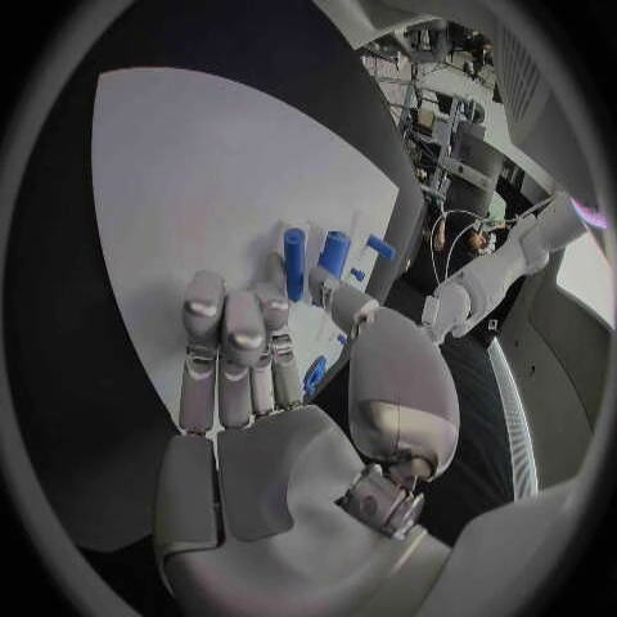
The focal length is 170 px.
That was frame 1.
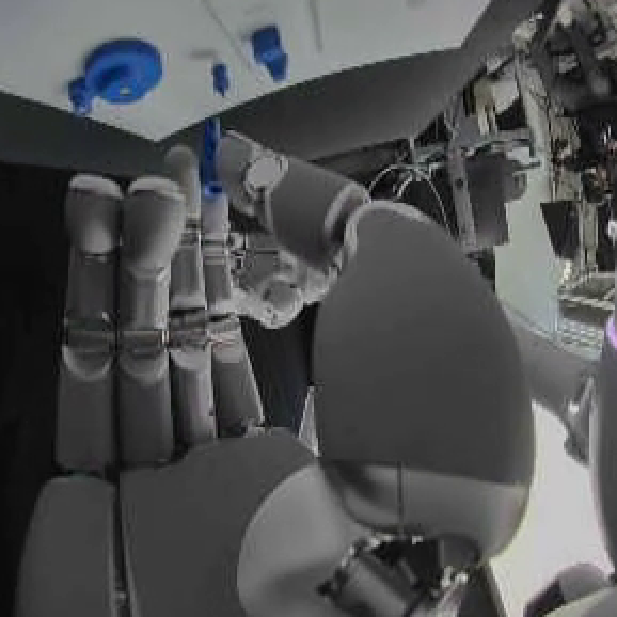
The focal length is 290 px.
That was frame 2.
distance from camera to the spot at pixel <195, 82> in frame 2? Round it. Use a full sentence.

Along the camera's viewing axis, the spot at pixel <195, 82> in frame 2 is 22 centimetres out.

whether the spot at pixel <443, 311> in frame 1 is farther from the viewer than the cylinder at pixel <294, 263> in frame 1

yes

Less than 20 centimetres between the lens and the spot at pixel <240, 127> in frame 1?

yes

